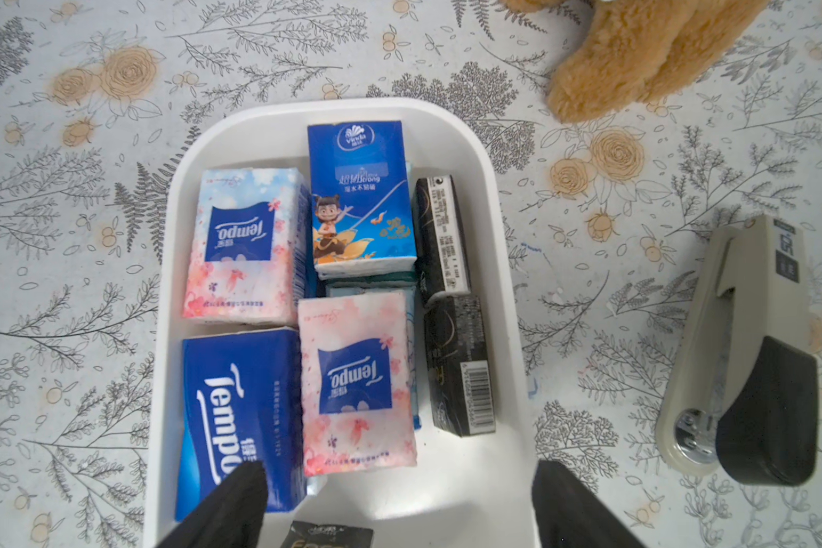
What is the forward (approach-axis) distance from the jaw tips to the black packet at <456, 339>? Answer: 8.5 cm more.
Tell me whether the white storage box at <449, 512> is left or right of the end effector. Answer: Right, no doubt.
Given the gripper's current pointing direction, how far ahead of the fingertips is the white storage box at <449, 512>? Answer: Looks like 6.6 cm.
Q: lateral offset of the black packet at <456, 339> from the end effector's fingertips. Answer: I'd say 2.7 cm to the right.
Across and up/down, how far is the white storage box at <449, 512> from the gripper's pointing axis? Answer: Move 2.7 cm to the right and 11.8 cm down.
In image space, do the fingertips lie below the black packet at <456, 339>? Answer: Yes.
